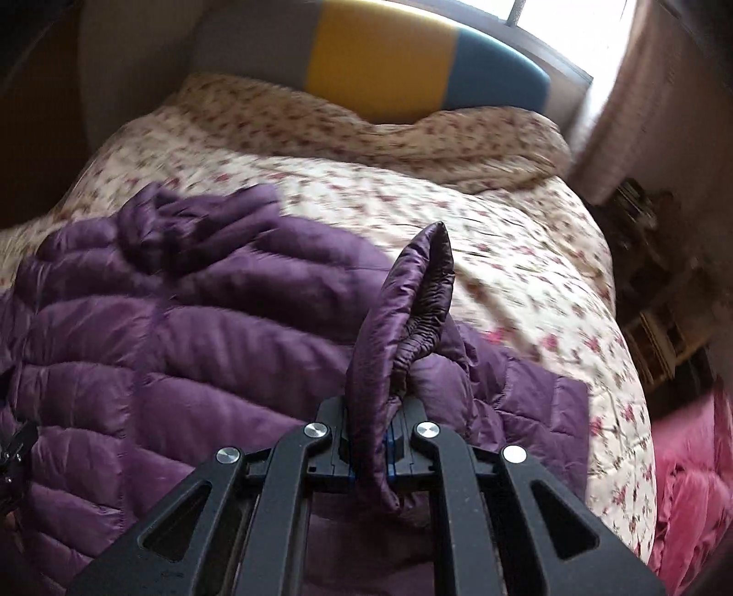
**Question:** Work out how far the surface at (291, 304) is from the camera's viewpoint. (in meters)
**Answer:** 0.197 m

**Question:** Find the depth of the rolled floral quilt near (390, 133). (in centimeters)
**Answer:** 62.4 cm

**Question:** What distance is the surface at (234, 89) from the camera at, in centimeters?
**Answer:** 54.0 cm

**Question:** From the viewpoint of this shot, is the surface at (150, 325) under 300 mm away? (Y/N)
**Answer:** Y

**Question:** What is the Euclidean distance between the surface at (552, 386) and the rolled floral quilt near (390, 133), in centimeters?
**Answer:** 67.4 cm

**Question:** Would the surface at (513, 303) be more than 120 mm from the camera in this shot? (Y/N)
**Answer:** Y

